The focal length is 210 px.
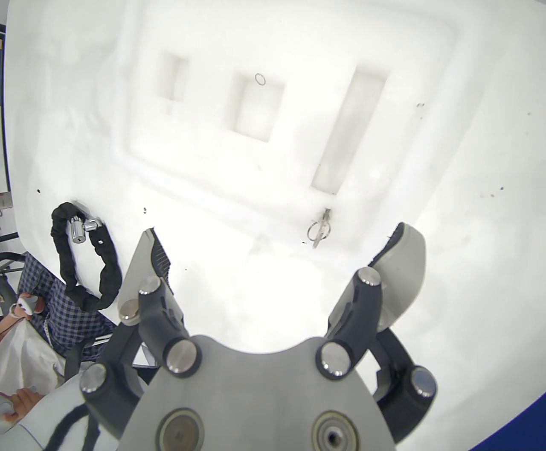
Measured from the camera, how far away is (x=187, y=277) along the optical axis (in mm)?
304

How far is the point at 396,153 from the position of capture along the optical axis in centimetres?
14.6

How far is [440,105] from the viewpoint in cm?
12.8

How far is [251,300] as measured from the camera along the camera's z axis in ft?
0.90

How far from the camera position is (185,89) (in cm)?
19.5

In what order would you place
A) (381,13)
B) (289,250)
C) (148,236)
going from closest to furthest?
(148,236) < (381,13) < (289,250)

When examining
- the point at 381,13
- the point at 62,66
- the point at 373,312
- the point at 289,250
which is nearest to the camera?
the point at 373,312

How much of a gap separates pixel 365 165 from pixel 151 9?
252 mm

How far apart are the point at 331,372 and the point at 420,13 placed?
20.9cm

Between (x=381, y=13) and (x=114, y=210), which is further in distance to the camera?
(x=114, y=210)

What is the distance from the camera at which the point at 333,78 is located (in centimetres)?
15.0

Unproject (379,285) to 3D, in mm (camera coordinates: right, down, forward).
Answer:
(44, 26, 77)

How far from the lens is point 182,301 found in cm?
32.2

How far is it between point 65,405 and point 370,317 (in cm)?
57.0

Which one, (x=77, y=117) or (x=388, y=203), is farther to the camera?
(x=77, y=117)

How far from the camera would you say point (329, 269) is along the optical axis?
223 mm

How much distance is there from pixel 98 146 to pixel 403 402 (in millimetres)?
419

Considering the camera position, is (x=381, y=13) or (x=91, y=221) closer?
(x=381, y=13)

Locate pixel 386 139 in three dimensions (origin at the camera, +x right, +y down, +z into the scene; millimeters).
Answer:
(89, -58, 147)

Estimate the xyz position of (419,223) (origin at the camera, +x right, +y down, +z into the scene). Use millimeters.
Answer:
(140, 4, 180)

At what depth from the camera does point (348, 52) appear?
142 millimetres

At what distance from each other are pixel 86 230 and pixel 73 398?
326mm

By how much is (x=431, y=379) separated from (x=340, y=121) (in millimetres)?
160
